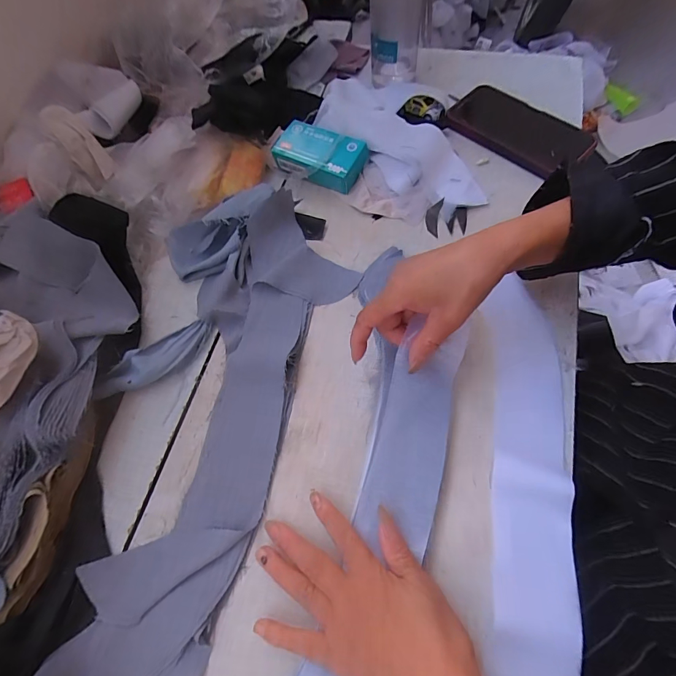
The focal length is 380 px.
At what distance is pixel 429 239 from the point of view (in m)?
0.419

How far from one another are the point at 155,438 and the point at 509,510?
0.311 meters

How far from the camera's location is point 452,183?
430 millimetres

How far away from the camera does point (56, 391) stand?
1.036 feet

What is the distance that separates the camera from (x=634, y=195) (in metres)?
0.282

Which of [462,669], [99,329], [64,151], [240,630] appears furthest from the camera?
[64,151]

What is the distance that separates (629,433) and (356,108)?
463 mm

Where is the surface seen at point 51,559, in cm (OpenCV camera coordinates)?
(-22.7, 17.6, 30.3)

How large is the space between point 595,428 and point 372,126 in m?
0.413

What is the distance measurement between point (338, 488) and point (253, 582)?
0.096m

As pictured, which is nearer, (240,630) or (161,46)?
(240,630)

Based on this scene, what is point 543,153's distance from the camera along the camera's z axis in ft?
1.433

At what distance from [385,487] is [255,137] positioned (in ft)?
1.373

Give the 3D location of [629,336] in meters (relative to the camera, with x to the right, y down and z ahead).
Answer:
(0.559, -0.003, 0.730)

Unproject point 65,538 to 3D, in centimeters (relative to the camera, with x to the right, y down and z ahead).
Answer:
(-22.6, 16.7, 31.7)

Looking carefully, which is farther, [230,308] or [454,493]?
[230,308]

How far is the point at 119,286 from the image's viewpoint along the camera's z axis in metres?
0.389

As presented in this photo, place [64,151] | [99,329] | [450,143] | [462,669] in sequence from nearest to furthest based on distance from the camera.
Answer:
1. [462,669]
2. [99,329]
3. [64,151]
4. [450,143]

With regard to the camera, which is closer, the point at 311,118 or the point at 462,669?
the point at 462,669

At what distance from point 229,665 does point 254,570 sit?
2.36 inches

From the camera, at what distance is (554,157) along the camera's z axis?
0.432 metres

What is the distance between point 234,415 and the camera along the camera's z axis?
13.54 inches

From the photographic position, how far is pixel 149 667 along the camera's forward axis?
0.900 feet
